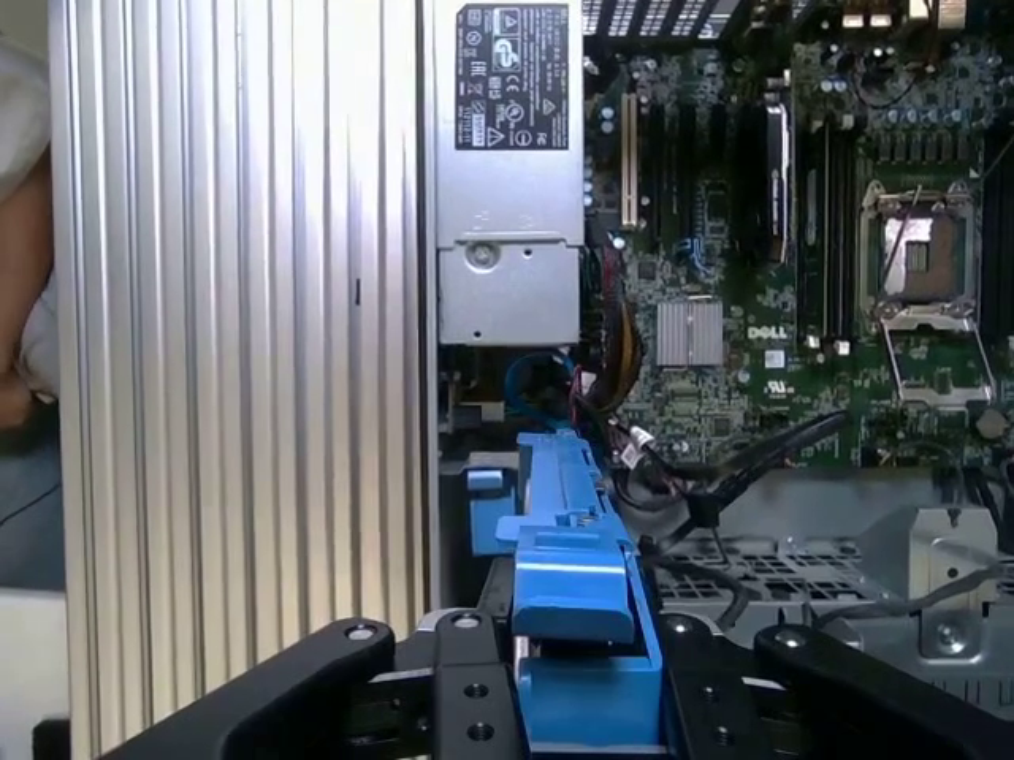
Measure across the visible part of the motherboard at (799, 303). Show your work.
Actual size: about 27.7 cm
Opposite edges: (799, 40), (799, 464)
Size in pixels = 464 - 40 = 424 px
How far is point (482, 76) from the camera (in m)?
0.271
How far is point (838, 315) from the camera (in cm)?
40.4
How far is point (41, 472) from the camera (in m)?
0.695
